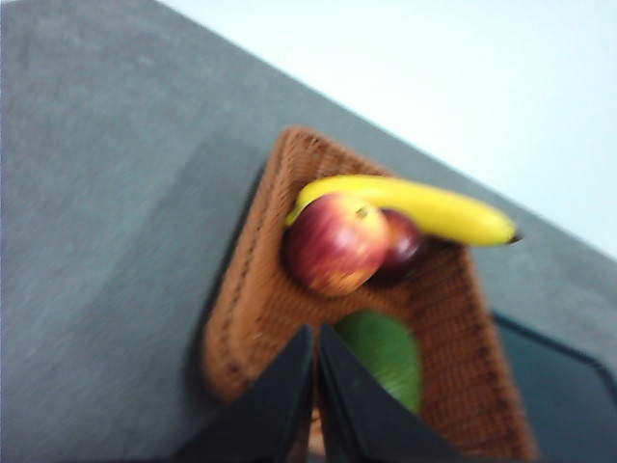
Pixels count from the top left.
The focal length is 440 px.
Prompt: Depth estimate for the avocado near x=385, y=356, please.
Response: 0.244 m

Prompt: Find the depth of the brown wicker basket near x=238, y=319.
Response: 0.208 m

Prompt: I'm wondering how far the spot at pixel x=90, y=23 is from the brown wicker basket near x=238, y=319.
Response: 0.437 m

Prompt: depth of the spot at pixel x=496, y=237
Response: 0.374 m

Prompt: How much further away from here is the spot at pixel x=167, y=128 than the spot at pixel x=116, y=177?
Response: 0.081 m

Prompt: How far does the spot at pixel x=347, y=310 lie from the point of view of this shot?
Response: 0.336 m

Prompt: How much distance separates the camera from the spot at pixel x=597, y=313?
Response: 0.620 m

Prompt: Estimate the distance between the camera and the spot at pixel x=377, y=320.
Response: 0.264 m

